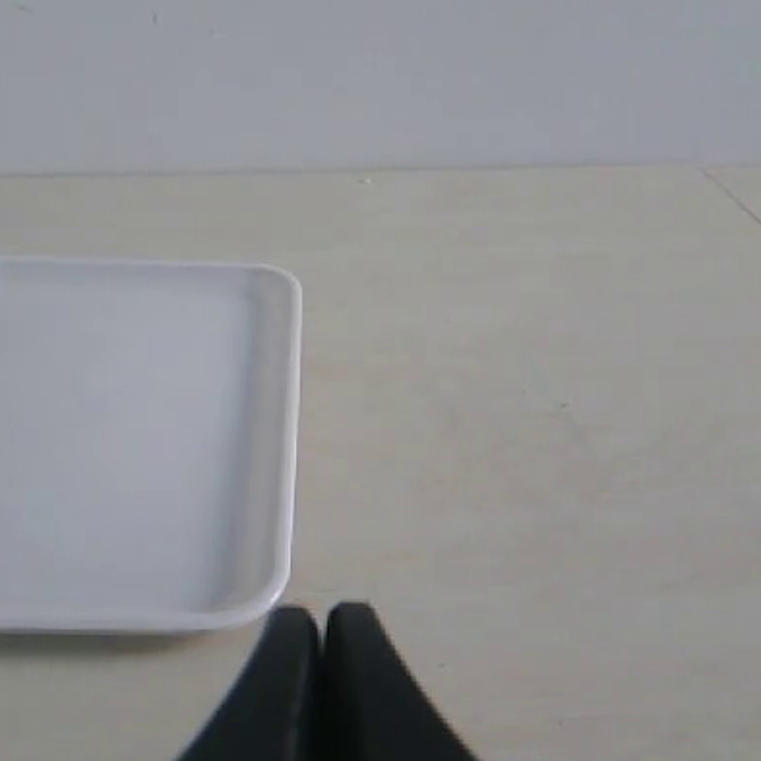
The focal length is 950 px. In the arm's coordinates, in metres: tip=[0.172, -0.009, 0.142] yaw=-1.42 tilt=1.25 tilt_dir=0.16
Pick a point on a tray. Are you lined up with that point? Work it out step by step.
Tray: pixel (59, 454)
Where the gripper would land, going straight down: below the picture
Offset right in the picture ~ -0.114 m
Offset up in the picture ~ 0.236 m
Picture right, in the arm's axes = (cos(yaw), sin(yaw)) = (cos(-1.42), sin(-1.42)) = (0.150, -0.989)
Picture up, in the arm's axes = (-sin(yaw), cos(yaw)) = (0.989, 0.150)
Move = offset right * picture right + offset up * picture up = -0.114 * (0.150, -0.989) + 0.236 * (0.989, 0.150) = (0.216, 0.148) m
New position = tip + move = (0.172, -0.009) + (0.216, 0.148) = (0.388, 0.139) m
Distance to move = sqrt(0.216**2 + 0.148**2) = 0.262 m
Lined up (within 0.02 m)? 0.262 >= 0.02, so no
